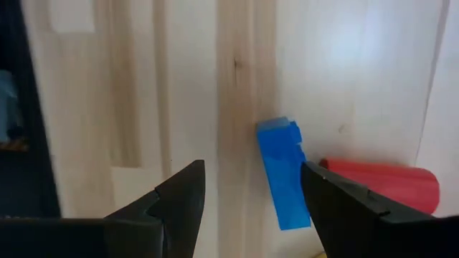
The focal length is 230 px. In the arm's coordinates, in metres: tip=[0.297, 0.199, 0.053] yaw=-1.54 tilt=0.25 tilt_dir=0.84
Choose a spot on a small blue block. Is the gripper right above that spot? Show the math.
Small blue block: at (277, 131)
Spot straight below the gripper: (260, 152)
Gap right in the image: about 0.010 m
Gap up in the image: about 0.014 m
Image right, in the arm's axes = (cos(yaw), sin(yaw)) = (cos(-1.54), sin(-1.54)) = (0.031, -1.000)
Image up, in the arm's axes = (-sin(yaw), cos(yaw)) = (1.000, 0.031)
Move = gap right * image right + gap up * image up = 0.010 * (0.031, -1.000) + 0.014 * (1.000, 0.031) = (0.014, -0.010) m
Goal = tip + move = (0.297, 0.199) + (0.014, -0.010) = (0.311, 0.189) m
Distance to move = sqrt(0.014^2 + (-0.010)^2) = 0.017 m
Lined up (within 0.02 m)? 0.017 < 0.02, so yes
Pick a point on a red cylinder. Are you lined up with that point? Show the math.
Red cylinder: at (407, 183)
Spot straight below the gripper: (260, 152)
Gap right in the image: about 0.085 m
Gap up in the image: about -0.017 m
Image right, in the arm's axes = (cos(yaw), sin(yaw)) = (cos(-1.54), sin(-1.54)) = (0.031, -1.000)
Image up, in the arm's axes = (-sin(yaw), cos(yaw)) = (1.000, 0.031)
Move = gap right * image right + gap up * image up = 0.085 * (0.031, -1.000) + (-0.017) * (1.000, 0.031) = (-0.014, -0.086) m
Goal = tip + move = (0.297, 0.199) + (-0.014, -0.086) = (0.283, 0.113) m
Distance to move = sqrt((-0.014)^2 + (-0.086)^2) = 0.087 m
Lined up (within 0.02 m)? 0.087 >= 0.02, so no
